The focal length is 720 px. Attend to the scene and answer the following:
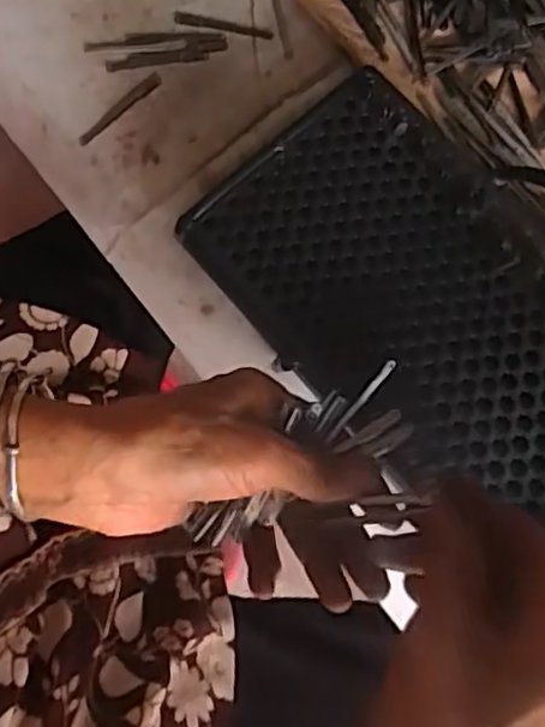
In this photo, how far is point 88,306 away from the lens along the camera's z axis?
496 mm

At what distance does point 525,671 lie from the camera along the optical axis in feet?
0.91

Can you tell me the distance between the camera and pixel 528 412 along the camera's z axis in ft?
1.28

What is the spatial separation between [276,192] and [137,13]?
182 mm

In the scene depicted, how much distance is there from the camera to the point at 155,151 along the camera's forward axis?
0.44 meters

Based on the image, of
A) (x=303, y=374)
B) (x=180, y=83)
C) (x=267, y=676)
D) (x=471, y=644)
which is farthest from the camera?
(x=267, y=676)

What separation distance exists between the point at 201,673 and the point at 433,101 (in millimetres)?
386

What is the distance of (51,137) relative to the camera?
0.45 m

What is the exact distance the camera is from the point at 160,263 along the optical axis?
17.60 inches

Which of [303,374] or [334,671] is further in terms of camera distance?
[334,671]

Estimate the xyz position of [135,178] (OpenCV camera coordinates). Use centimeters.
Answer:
(-8.9, -12.1, 44.5)

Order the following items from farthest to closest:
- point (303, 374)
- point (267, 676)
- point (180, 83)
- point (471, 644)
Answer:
point (267, 676)
point (180, 83)
point (303, 374)
point (471, 644)

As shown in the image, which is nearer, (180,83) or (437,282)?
(437,282)

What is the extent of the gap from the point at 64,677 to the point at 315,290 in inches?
9.18

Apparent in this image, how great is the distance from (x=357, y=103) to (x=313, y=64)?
0.08 m

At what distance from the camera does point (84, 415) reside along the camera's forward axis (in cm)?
30.9

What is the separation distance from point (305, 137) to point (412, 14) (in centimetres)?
14.4

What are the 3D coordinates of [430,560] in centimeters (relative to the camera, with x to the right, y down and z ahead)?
(6.1, 7.3, 32.6)

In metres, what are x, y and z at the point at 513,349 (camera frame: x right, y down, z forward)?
(0.121, -0.013, 0.390)

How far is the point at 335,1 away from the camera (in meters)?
0.45

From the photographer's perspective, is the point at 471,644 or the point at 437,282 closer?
the point at 471,644

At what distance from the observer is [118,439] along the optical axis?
11.80 inches

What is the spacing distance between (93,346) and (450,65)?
0.999 feet
